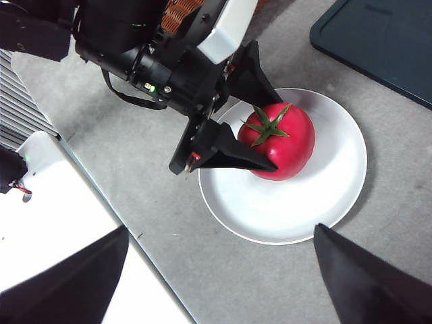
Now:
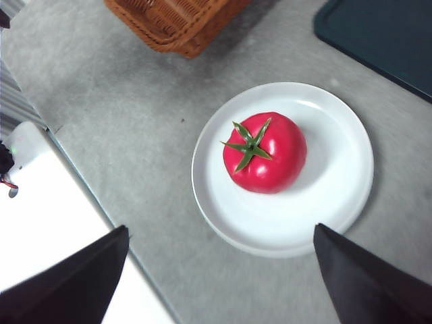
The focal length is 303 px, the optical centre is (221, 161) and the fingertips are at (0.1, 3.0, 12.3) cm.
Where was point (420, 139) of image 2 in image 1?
[411, 137]
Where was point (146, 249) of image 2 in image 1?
[155, 245]
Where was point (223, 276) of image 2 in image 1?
[229, 267]
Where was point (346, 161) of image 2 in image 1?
[344, 157]
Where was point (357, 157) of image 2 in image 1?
[354, 154]
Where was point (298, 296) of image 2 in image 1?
[301, 284]
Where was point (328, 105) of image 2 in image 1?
[326, 108]
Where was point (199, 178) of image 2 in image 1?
[205, 175]
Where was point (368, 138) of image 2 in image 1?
[362, 136]
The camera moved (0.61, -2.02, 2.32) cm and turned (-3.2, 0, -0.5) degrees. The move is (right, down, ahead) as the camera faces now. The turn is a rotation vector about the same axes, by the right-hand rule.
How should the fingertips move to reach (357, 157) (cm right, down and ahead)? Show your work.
In image 1: (354, 154)
Lens distortion: small
Without the rotation = (354, 154) rotated by (3.2, 0, 0.5) degrees = (354, 138)
Shift in y = 138 - 157 = -19 px
Pixels from centre = 138 - 161 = -23 px
Depth = (focal length × move down - pixels from centre × move ahead) / shift = (303 × (-2.02) - (-23) × 2.32) / (-19) = (-612.06 - (-53.36)) / (-19) = -558.7 / (-19) = 29.4 cm
Right of the camera = (x - centre x) × depth / focal length = (357 - 221) × 29.4 / 303 = 13.2 cm
Down from the camera = (y - centre y) × depth / focal length = (157 - 161) × 29.4 / 303 = -0.4 cm
Offset = (right, down, depth) - fingertips = (13.2, -0.4, 29.4) - (0.1, 3.0, 12.3) = (13.1, -3.4, 17.1) cm
Is that point where the fingertips would close? no
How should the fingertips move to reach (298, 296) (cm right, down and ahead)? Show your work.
In image 1: (301, 284)
Lens distortion: small
Without the rotation = (301, 284) rotated by (3.2, 0, 0.5) degrees = (298, 265)
Shift in y = 265 - 296 = -31 px
Pixels from centre = 265 - 161 = 104 px
Depth = (focal length × move down - pixels from centre × move ahead) / shift = (303 × (-2.02) - 104 × 2.32) / (-31) = (-612.06 - 241.28) / (-31) = -853.34 / (-31) = 27.5 cm
Right of the camera = (x - centre x) × depth / focal length = (298 - 221) × 27.5 / 303 = 7.0 cm
Down from the camera = (y - centre y) × depth / focal length = (296 - 161) × 27.5 / 303 = 12.3 cm
Offset = (right, down, depth) - fingertips = (7.0, 12.3, 27.5) - (0.1, 3.0, 12.3) = (6.9, 9.3, 15.2) cm
Is that point where the fingertips would close? no
